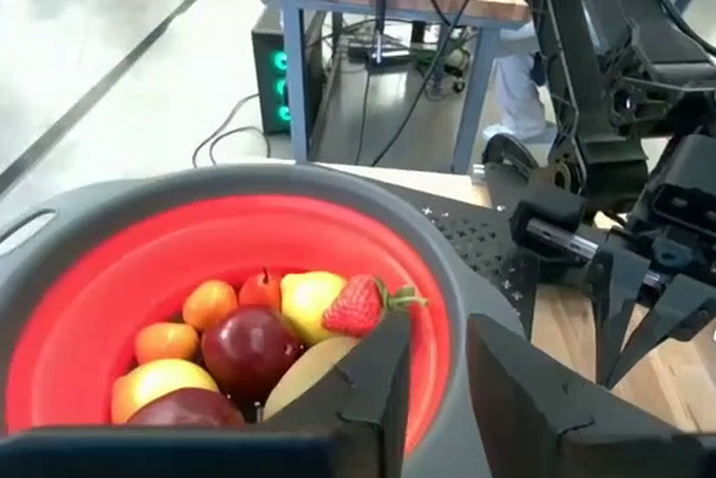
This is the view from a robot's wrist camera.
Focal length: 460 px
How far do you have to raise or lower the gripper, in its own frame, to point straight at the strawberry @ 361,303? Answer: down 4.0 cm
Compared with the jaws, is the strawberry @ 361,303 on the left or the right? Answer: left
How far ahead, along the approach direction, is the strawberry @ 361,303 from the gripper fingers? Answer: 10.6 cm
